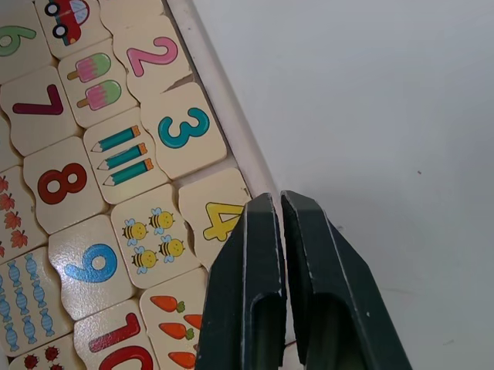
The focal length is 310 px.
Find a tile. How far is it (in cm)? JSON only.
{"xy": [120, 149], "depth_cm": 12.9}
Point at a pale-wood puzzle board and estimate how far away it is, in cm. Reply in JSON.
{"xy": [110, 129], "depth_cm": 13.1}
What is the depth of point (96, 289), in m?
0.121
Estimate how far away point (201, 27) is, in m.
0.135
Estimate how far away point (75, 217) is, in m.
0.126
